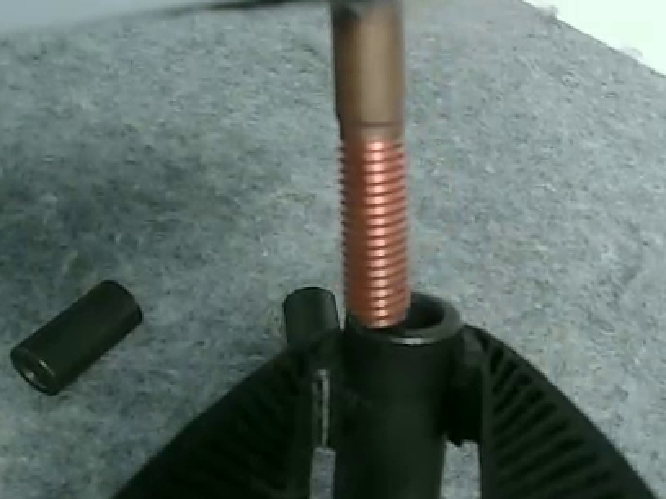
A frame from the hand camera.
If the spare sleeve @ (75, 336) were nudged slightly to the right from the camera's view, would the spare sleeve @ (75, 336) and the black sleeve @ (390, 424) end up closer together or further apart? closer together
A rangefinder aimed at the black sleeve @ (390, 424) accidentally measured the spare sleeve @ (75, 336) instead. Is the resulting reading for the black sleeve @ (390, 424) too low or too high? too high
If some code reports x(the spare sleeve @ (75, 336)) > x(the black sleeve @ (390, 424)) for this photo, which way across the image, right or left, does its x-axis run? left
